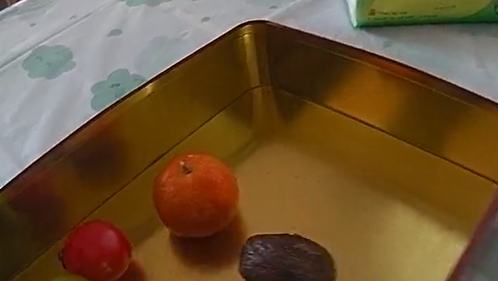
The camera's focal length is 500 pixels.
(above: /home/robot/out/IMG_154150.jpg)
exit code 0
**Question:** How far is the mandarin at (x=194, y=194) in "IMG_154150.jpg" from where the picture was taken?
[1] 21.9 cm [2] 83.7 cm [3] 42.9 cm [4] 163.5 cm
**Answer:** 1

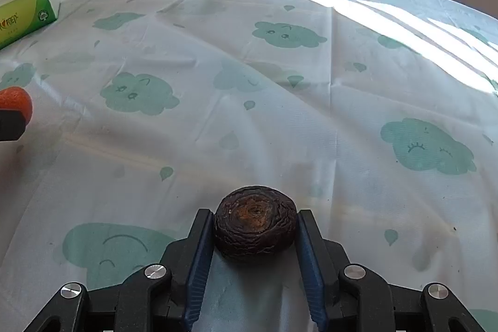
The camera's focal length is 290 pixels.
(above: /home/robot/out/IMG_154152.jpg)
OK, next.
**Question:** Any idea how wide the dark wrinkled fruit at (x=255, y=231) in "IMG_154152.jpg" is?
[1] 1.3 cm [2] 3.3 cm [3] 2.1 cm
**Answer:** 2

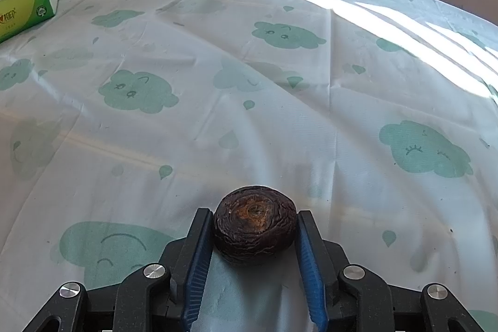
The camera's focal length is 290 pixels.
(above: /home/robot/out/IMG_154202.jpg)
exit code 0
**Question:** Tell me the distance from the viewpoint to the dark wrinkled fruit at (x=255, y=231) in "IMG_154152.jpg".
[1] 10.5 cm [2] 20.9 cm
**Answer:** 1

